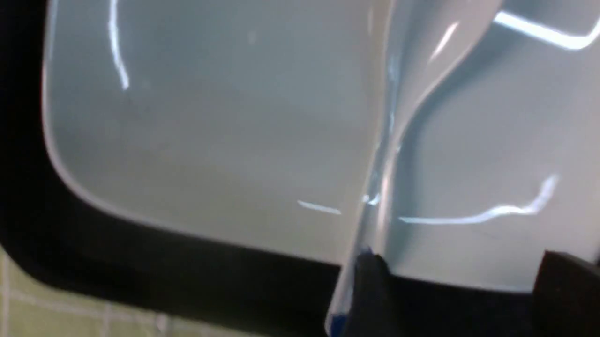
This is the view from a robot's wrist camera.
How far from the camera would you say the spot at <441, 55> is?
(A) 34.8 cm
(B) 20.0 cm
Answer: (B) 20.0 cm
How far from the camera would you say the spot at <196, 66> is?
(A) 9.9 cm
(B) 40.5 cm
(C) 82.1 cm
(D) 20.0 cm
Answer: (D) 20.0 cm
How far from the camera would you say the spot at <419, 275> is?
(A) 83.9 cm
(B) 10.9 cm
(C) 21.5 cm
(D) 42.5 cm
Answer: (C) 21.5 cm
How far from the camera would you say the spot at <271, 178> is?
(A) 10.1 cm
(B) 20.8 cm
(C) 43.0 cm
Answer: (B) 20.8 cm
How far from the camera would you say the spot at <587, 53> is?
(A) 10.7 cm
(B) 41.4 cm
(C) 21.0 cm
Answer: (C) 21.0 cm
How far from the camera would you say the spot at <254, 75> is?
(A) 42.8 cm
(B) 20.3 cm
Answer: (B) 20.3 cm
